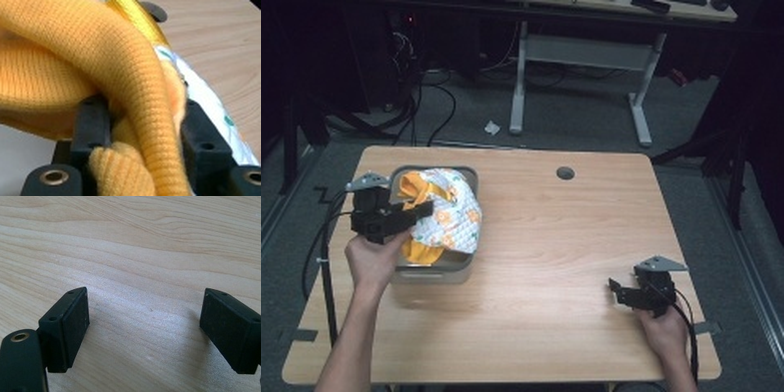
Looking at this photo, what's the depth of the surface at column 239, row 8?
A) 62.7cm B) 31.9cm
A
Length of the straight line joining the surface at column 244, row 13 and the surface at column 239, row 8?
1.3cm
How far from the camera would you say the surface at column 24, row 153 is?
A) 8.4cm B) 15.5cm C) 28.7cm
C
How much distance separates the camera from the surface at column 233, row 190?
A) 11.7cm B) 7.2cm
B
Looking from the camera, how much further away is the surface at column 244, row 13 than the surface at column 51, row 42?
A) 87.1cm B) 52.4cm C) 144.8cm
B
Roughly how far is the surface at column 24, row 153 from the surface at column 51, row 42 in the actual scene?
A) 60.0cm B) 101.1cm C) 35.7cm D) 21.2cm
D
